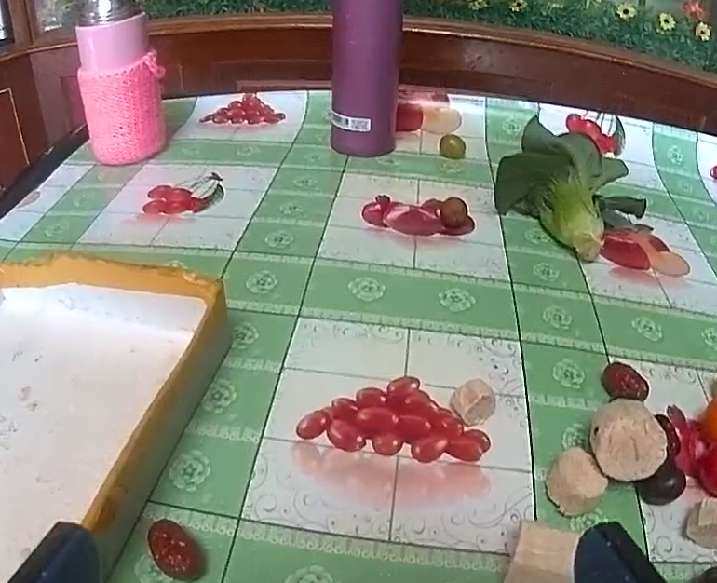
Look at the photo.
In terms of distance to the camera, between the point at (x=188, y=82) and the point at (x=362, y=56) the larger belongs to the point at (x=188, y=82).
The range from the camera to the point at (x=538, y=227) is 0.45 m.
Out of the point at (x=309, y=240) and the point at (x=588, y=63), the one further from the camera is the point at (x=588, y=63).
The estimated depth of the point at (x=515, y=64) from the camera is 1.19 m.
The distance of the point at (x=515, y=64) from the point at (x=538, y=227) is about 0.90 m.
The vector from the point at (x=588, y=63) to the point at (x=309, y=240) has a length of 1.05 m.
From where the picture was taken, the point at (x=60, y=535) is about 0.09 m away.
